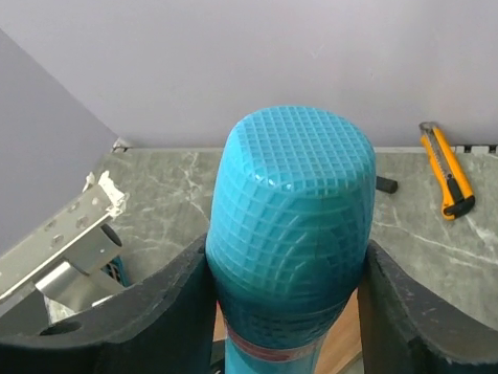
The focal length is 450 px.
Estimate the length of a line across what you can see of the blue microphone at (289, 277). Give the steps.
Actual size ~ 3.8 cm
Opposite edges: (210, 265), (353, 288)
Size in pixels = sqrt((353 - 210)**2 + (288 - 265)**2) = 145 px
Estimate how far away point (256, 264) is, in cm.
10.8
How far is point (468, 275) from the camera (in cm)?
46.8
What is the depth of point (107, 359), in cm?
6.0
